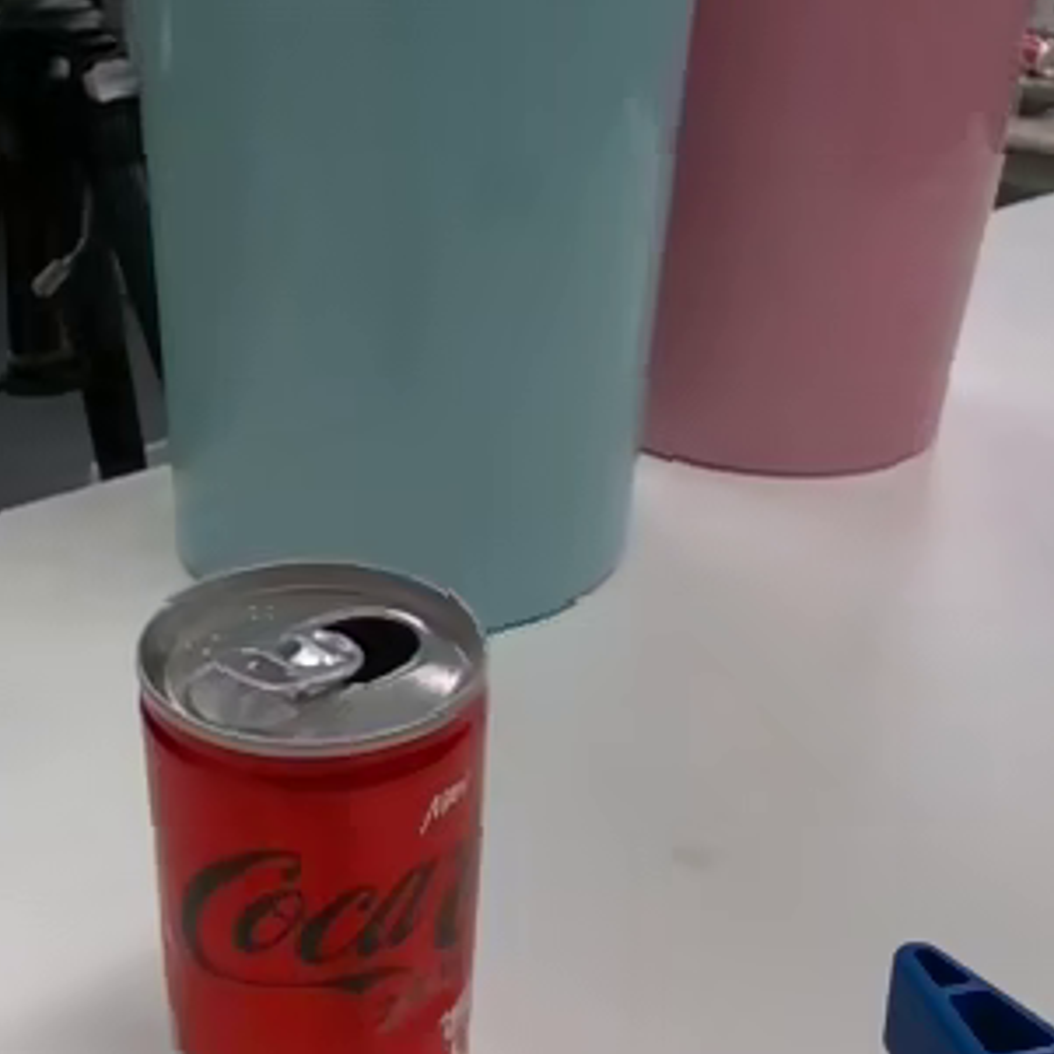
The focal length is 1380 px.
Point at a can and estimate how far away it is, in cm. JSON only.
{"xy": [320, 786], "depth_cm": 18.6}
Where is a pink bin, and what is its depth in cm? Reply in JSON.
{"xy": [863, 8], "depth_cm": 42.0}
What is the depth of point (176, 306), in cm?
38.8
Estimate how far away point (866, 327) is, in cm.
47.8
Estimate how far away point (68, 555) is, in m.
0.45
